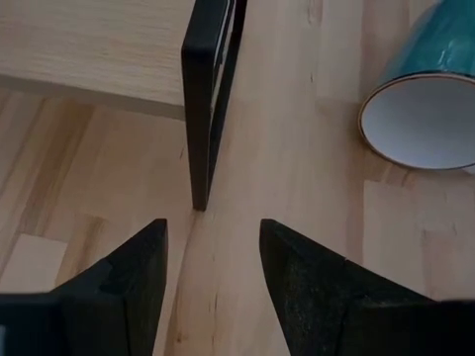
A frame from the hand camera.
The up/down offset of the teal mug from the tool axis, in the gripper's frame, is 1.0 inches up.
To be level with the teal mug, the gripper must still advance 5.5 inches.
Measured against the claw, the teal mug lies right.
